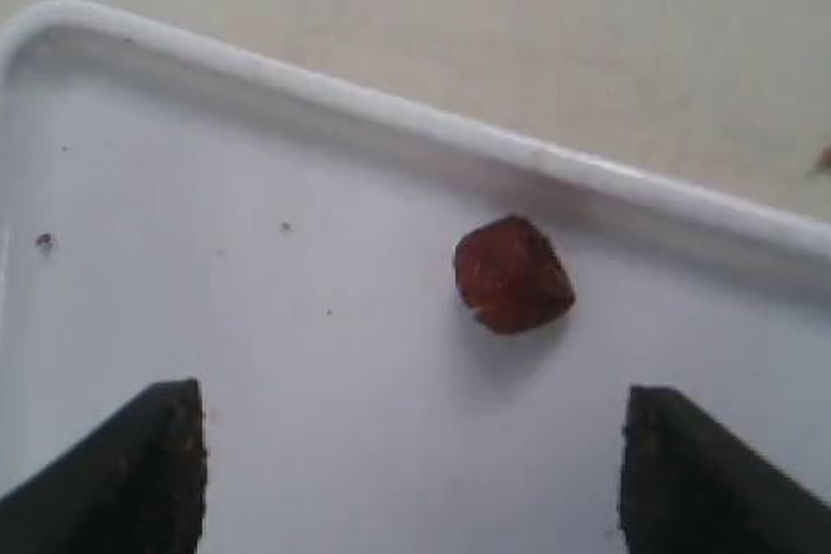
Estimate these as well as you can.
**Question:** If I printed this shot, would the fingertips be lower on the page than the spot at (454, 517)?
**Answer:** no

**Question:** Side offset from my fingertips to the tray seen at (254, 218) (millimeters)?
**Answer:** 42 millimeters to the left

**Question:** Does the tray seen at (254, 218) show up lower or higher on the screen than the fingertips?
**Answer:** higher

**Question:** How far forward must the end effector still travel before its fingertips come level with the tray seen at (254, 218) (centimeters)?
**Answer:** about 9.9 centimeters

